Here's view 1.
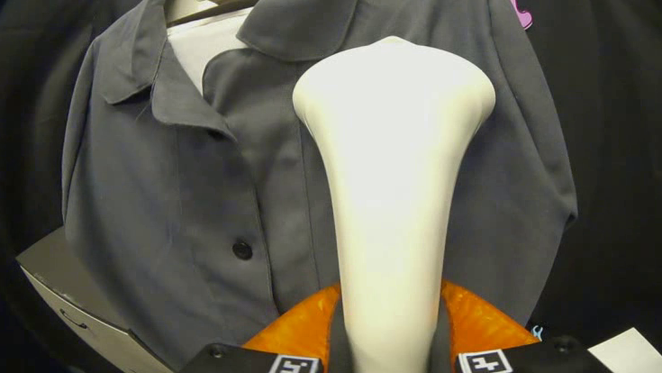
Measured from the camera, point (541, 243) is 0.146m away.
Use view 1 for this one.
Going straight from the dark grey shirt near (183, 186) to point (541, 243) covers 0.238m.
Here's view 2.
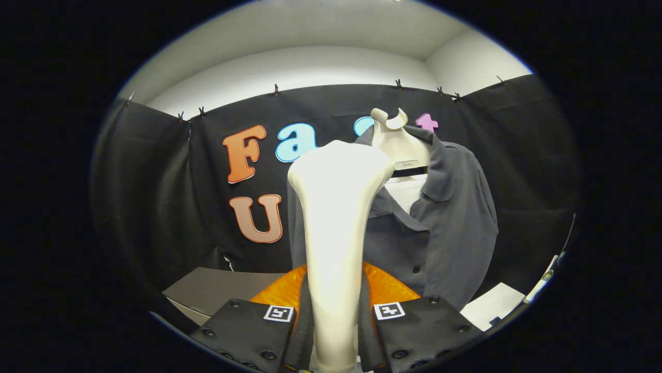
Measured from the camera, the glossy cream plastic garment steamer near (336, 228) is 0.103m away.
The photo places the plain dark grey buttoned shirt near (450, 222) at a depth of 0.243m.
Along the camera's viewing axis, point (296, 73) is 0.847m out.
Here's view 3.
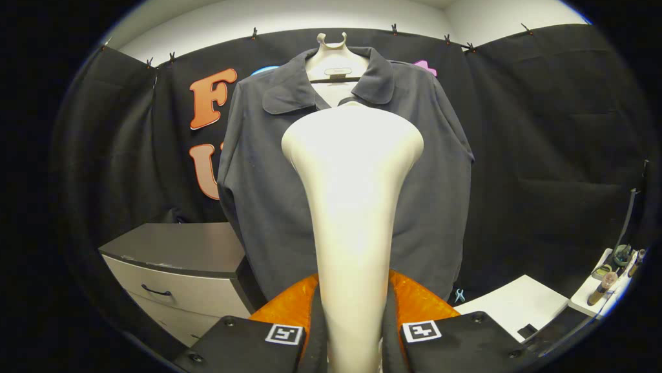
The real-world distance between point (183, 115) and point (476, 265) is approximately 1.968m.
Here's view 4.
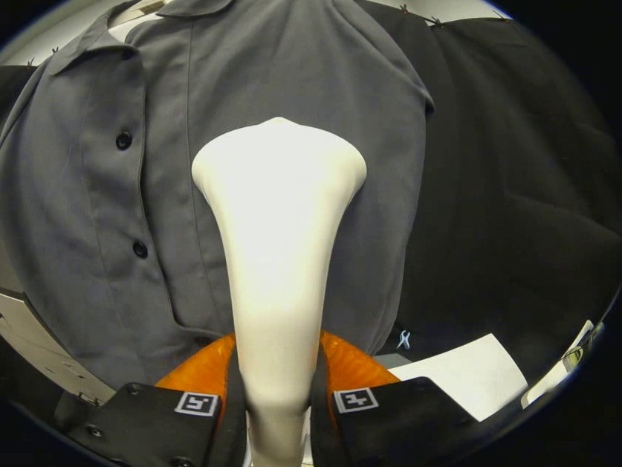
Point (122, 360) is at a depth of 0.169m.
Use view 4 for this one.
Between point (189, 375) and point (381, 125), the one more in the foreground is point (189, 375).
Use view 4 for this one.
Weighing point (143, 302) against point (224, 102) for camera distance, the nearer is point (224, 102).
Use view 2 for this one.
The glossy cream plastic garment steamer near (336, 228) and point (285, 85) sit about 1.123m from each other.
